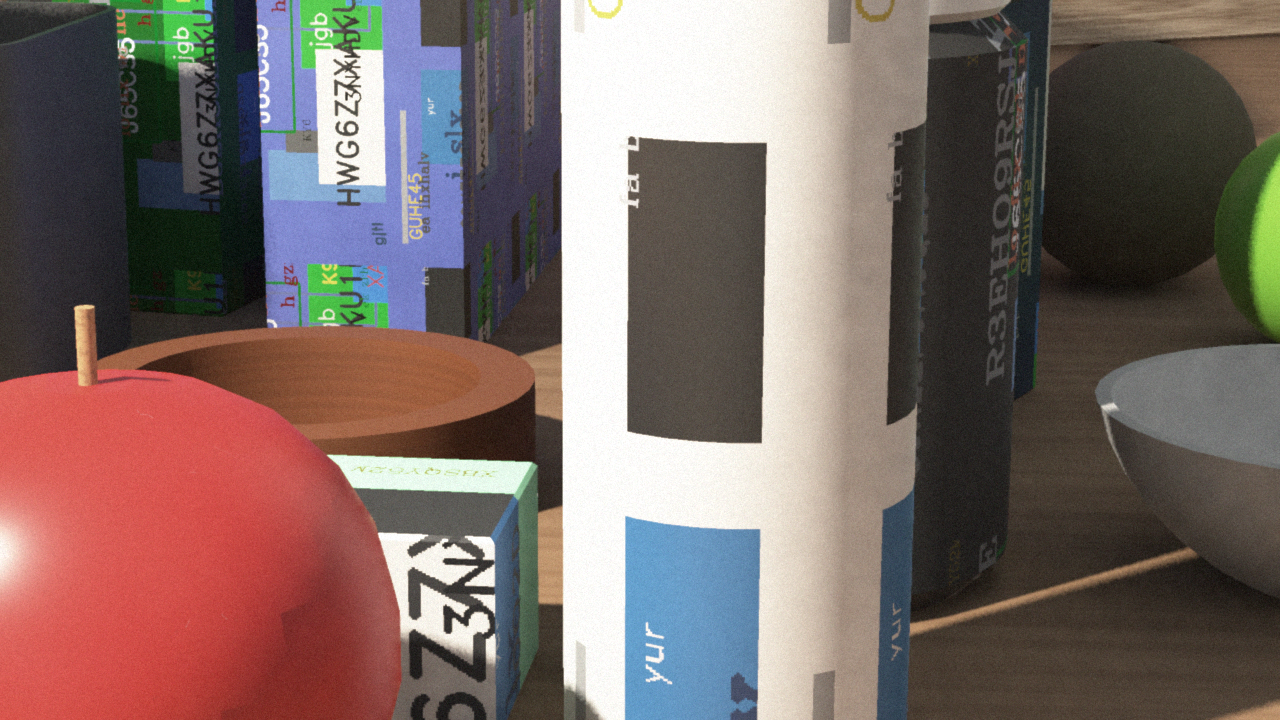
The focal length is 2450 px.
**Question:** point [471, 363] or the ball located at [1138, 161] nearer to camera
**Answer:** point [471, 363]

**Question:** how far behind point [753, 613], depth-wise, is point [1166, 427]?
**Answer:** ~14.8cm

**Question:** Point [690, 709] or point [1273, 477]: which one is farther away from the camera?
**Answer:** point [1273, 477]

**Question:** Point [355, 191] nearer to the lens than point [212, 631]?
**Answer:** no

**Question:** Let me check the distance from the ball located at [1138, 161] to point [355, 191].
**Answer:** ~22.6cm

